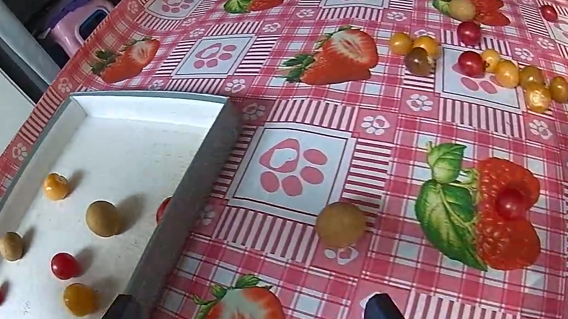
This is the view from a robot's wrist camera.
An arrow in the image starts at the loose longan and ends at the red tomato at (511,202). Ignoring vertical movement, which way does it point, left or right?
right
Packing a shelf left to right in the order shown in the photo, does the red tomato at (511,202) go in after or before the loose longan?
after
